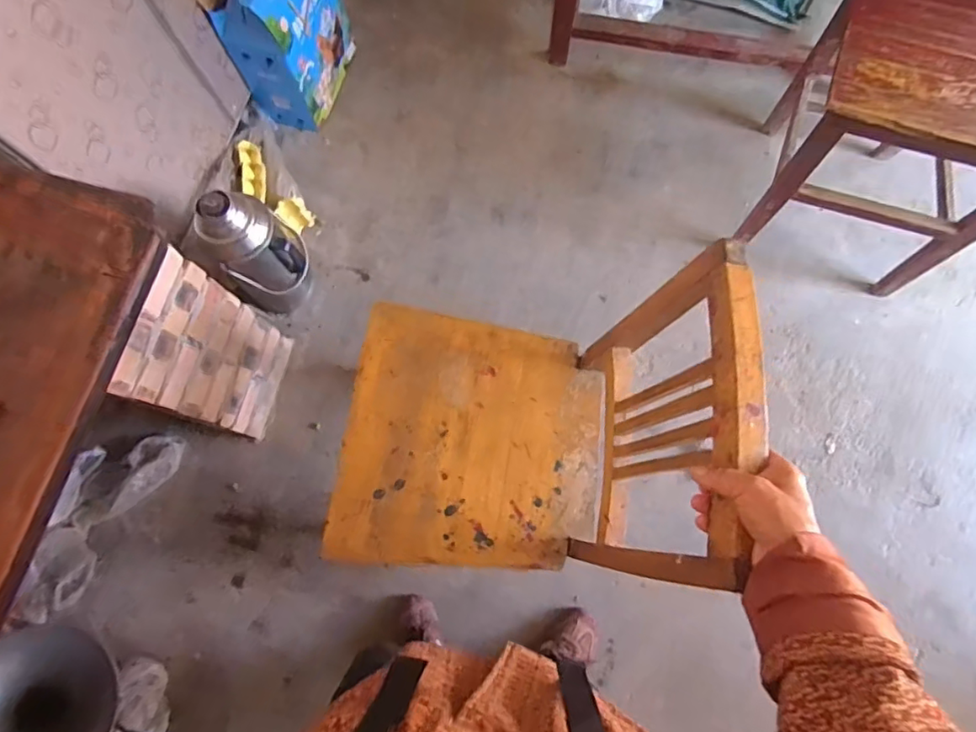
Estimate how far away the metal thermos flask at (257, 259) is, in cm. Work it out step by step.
Endpoints: (196, 201), (303, 299)
Real span: about 31.3 cm
Apparent span = sqrt((303 - 196)^2 + (299 - 201)^2) = 145 px
Focal length: about 560 px
Depth = focal length * real span / apparent span = 560 * 31.3 / 145 = 120.9 cm
